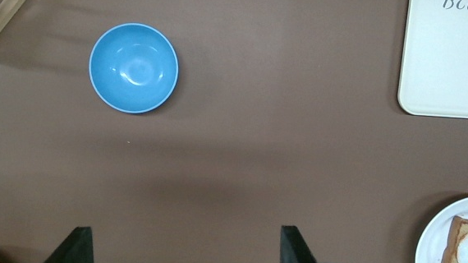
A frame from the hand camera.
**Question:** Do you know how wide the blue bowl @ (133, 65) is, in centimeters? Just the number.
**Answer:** 13.3

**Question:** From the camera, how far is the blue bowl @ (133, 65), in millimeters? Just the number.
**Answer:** 512

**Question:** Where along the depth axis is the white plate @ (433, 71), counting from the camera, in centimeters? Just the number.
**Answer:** 52.9

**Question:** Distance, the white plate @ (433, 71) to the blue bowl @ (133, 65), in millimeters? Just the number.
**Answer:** 500

